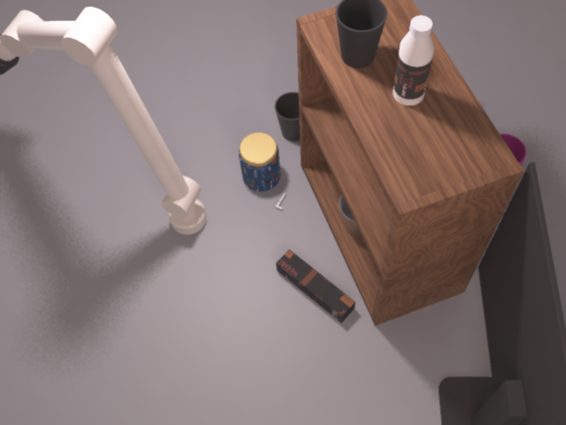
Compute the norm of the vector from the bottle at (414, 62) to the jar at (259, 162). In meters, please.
0.54 m.

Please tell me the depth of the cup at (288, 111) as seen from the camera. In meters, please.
1.63 m.

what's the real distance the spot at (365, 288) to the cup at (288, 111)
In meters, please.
0.47 m.

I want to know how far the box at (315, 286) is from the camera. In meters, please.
1.42 m.

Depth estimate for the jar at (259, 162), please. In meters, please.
1.48 m.

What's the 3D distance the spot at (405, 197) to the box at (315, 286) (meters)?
0.45 m.

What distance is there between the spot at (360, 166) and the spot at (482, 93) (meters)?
0.54 m.

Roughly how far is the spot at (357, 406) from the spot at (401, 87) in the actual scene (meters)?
0.63 m.

